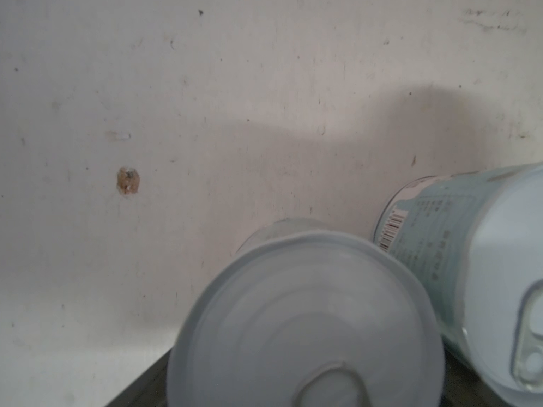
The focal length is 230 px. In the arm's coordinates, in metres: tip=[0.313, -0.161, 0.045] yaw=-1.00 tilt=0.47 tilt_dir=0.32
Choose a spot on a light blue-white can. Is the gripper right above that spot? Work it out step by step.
Light blue-white can: pixel (504, 238)
Where the gripper would land: (294, 318)
Error right in the picture ≈ 0.056 m
Error up in the picture ≈ 0.045 m
Picture right, in the arm's axes = (cos(yaw), sin(yaw)) = (cos(-1.00), sin(-1.00)) = (0.540, -0.841)
Picture up, in the arm's axes = (-sin(yaw), cos(yaw)) = (0.841, 0.540)
Move = error right × picture right + error up × picture up = 0.056 × (0.540, -0.841) + 0.045 × (0.841, 0.540) = (0.068, -0.023) m
Target = tip + move = (0.313, -0.161) + (0.068, -0.023) = (0.381, -0.184) m
Length of the move = √(0.068² + (-0.023)²) = 0.072 m
Lined up (within 0.02 m)? 0.072 ≥ 0.02, so no
